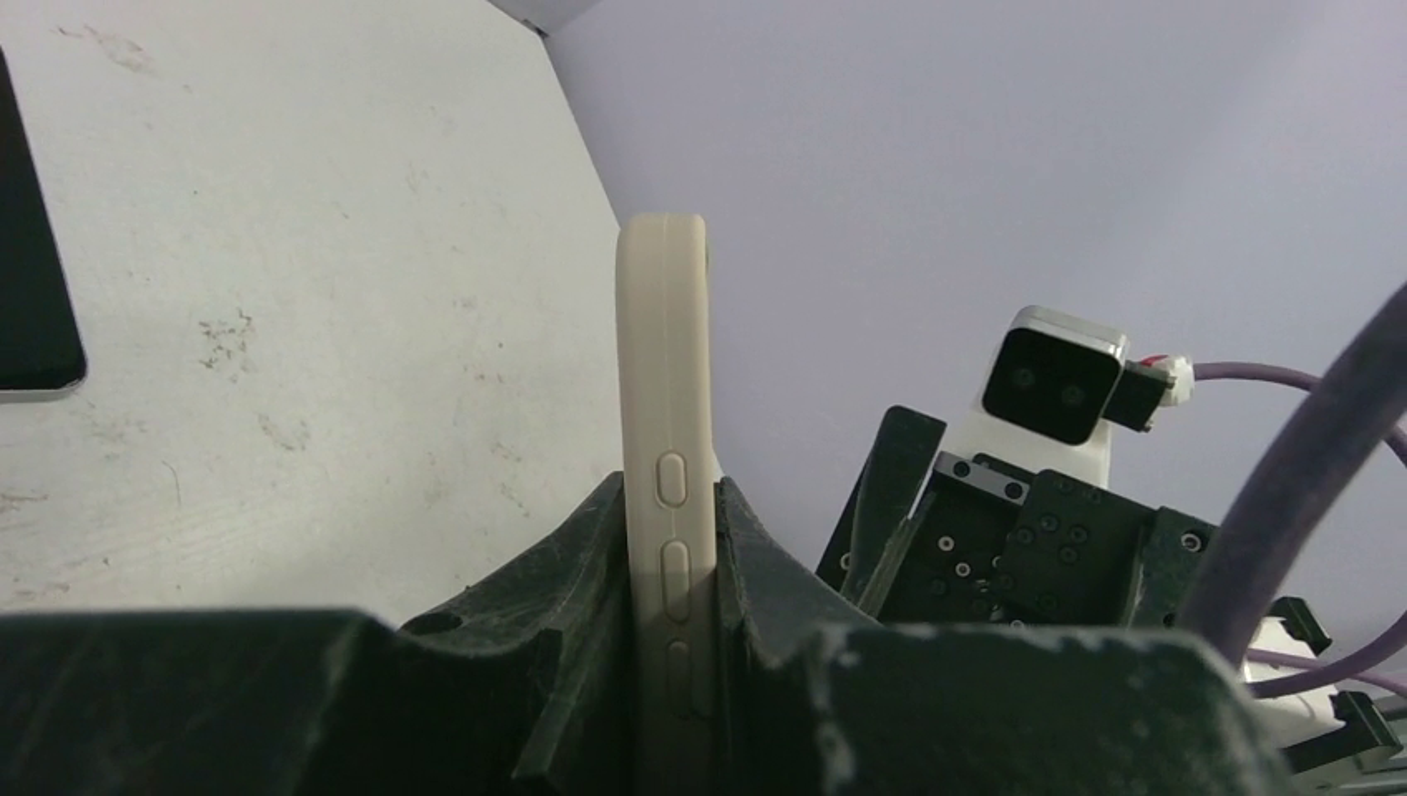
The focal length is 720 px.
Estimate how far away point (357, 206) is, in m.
0.427
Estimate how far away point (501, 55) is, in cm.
68.9
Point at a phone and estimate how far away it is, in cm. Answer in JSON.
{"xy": [661, 249], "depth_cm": 9.7}
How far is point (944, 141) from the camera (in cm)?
74.5
